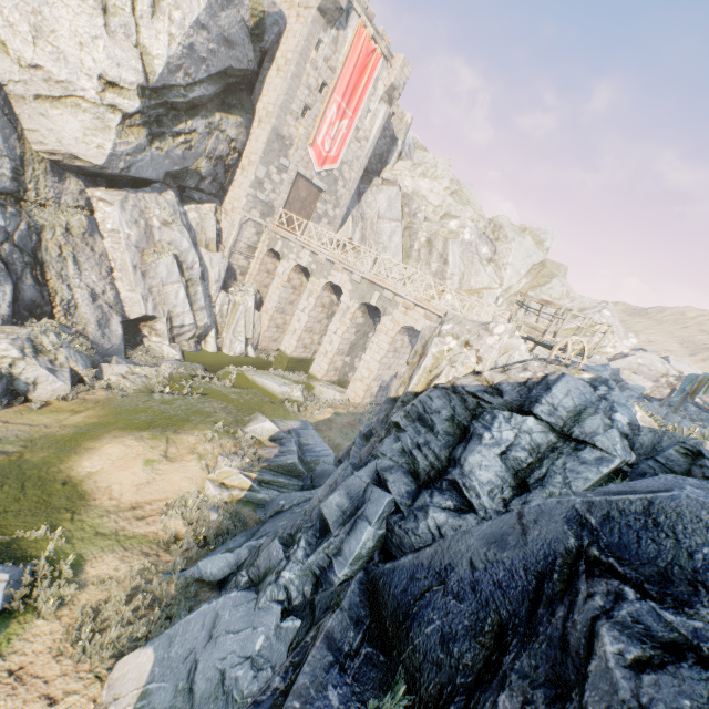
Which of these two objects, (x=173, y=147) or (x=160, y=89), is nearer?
(x=160, y=89)

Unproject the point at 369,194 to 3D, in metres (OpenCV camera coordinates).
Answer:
(1.37, -14.69, 32.53)

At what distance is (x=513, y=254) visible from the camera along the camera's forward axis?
35969 mm

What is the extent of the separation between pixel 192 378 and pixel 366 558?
1332 cm

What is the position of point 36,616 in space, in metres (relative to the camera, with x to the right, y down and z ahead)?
(-5.83, 4.80, 6.49)

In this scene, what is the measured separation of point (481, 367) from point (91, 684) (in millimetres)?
8548

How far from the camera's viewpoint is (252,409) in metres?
15.5

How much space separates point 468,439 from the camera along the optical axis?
571 centimetres

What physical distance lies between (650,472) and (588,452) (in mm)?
790

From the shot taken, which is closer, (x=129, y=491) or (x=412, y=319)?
(x=129, y=491)

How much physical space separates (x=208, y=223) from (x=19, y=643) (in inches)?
829

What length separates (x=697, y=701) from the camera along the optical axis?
1.76m

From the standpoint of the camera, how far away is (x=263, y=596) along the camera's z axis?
18.8 ft

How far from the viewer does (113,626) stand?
6430 millimetres

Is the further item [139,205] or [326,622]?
[139,205]

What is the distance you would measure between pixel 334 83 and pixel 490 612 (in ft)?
91.3

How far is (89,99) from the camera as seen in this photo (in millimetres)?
14867

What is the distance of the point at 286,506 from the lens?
411 inches

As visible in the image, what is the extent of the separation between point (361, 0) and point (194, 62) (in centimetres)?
1214

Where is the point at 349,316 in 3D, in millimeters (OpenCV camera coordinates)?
(-290, -2225, 20641)

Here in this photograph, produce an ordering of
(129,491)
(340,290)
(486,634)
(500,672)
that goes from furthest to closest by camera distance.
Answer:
(340,290), (129,491), (486,634), (500,672)

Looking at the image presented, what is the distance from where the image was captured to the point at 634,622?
2303 mm

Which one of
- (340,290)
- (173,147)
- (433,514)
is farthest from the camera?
(340,290)
